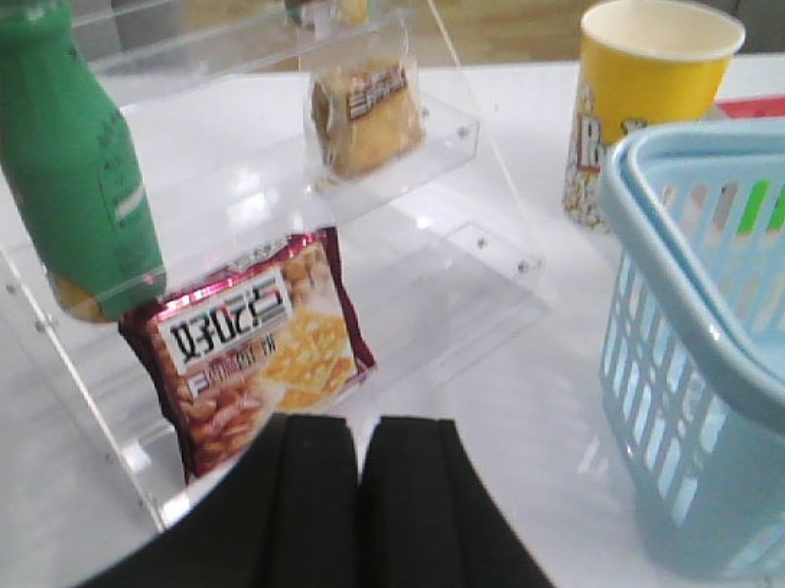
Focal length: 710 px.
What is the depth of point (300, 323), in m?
0.440
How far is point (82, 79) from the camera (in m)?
0.343
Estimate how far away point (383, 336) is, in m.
0.550
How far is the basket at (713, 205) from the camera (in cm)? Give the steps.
Actual size ≈ 25.5 cm
Edge pixels: (711, 123), (711, 575)
Size in the image = 575 - 123 = 452 px
Depth = focal length × actual size / size in the image = 710 × 25.5 / 452 = 40.1 cm
